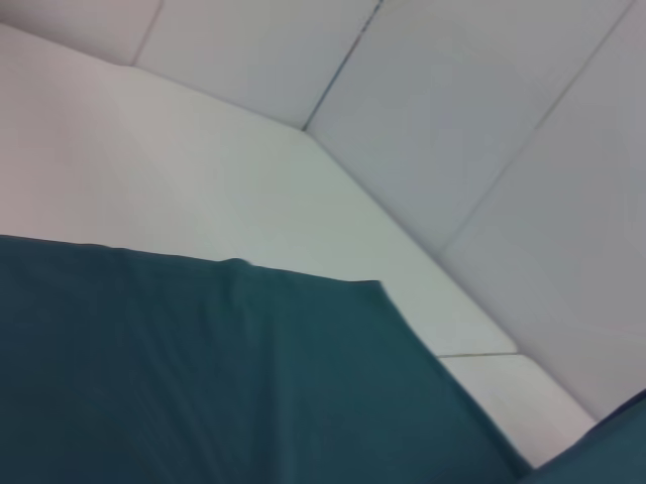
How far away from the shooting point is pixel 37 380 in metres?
0.353

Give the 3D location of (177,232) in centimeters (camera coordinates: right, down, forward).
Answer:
(-13.3, -1.3, 58.7)

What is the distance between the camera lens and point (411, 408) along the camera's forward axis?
56.4 centimetres

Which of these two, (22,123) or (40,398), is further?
(22,123)

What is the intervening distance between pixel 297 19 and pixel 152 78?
0.264 m

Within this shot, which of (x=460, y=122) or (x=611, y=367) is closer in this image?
(x=611, y=367)

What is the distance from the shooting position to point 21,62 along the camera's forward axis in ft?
2.314

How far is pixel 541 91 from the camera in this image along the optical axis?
91.2cm

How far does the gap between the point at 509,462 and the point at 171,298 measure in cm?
34.8

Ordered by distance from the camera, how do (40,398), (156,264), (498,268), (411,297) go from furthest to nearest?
(498,268)
(411,297)
(156,264)
(40,398)

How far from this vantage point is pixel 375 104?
1.099 m

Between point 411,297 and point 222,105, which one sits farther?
point 222,105

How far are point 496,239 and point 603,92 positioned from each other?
0.820ft

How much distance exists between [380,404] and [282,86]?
0.709 metres

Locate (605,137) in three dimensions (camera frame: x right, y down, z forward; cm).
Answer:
(39.4, -14.8, 84.8)

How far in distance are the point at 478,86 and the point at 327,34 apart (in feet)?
0.932

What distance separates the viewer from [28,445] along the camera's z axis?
317mm

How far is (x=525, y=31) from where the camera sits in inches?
36.85

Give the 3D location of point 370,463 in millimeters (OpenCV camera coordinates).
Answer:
(41, 165, 466)

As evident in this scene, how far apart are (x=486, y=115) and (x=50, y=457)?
32.41 inches

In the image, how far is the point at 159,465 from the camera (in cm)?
35.3

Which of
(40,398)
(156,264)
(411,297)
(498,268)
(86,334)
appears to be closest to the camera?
(40,398)

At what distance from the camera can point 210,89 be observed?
1.015 m
